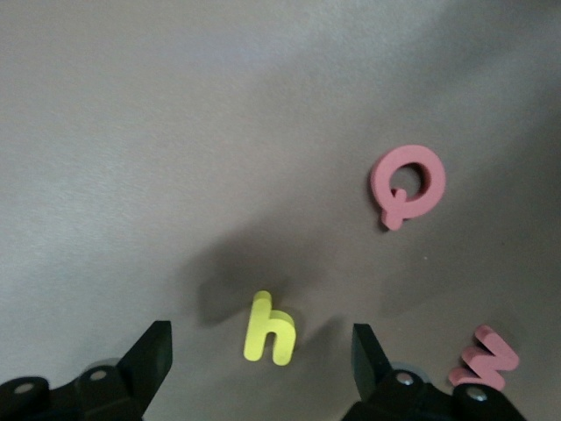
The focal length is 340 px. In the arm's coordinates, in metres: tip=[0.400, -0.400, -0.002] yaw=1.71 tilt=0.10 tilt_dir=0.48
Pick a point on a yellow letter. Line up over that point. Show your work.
Yellow letter: at (266, 320)
Spot straight below the gripper: (261, 342)
Error right in the image ≈ 0.002 m
Error up in the image ≈ 0.012 m
Image right, in the arm's axes = (cos(yaw), sin(yaw)) = (cos(1.71), sin(1.71)) = (-0.139, 0.990)
Image up, in the arm's axes = (-sin(yaw), cos(yaw)) = (-0.990, -0.139)
Move = error right × image right + error up × image up = 0.002 × (-0.139, 0.990) + 0.012 × (-0.990, -0.139) = (-0.012, 0.000) m
Target = tip + move = (0.400, -0.400) + (-0.012, 0.000) = (0.388, -0.400) m
Length of the move = √((-0.012)² + 0.000²) = 0.012 m
Lined up before the move (within 0.02 m)? 0.012 < 0.02, so yes
